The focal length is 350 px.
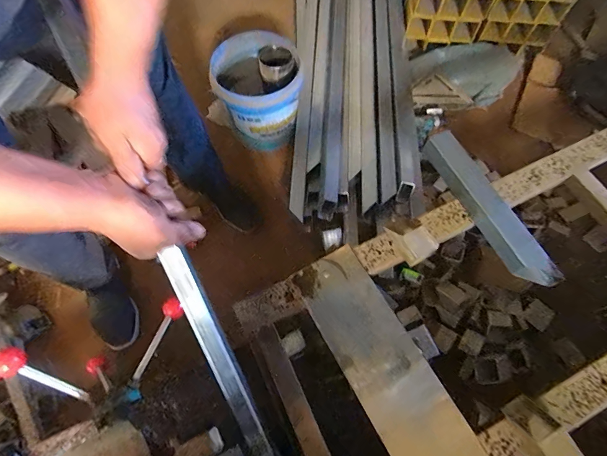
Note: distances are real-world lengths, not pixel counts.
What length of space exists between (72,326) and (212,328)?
0.747m

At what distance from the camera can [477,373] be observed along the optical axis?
2.879 ft

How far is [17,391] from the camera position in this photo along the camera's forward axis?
2.672 feet

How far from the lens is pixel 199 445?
428mm

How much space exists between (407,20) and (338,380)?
122.5 cm

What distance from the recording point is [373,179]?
0.989 meters

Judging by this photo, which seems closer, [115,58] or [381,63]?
[115,58]

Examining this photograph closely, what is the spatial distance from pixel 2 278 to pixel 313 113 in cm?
98.3

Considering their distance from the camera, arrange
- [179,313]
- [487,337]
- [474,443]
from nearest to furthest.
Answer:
[474,443] < [179,313] < [487,337]

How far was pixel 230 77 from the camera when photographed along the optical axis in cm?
101.8

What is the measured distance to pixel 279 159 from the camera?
1135 mm

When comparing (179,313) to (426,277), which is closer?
(179,313)

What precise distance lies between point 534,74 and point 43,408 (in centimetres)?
178.8

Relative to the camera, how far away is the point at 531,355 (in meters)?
0.881

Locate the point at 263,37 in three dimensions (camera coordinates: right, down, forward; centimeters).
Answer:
(-11.8, -56.4, 104.8)

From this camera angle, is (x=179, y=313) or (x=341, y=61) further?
(x=341, y=61)

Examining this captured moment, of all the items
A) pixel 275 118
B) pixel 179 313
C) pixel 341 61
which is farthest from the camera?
pixel 341 61

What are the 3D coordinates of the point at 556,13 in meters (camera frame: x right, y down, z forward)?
(0.817, -0.691, 1.143)

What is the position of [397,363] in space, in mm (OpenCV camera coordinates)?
(129, 187, 487)

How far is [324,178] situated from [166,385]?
641mm

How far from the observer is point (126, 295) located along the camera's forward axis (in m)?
0.903

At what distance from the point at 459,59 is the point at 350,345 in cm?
116.7

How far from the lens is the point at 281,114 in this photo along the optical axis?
103.0 centimetres
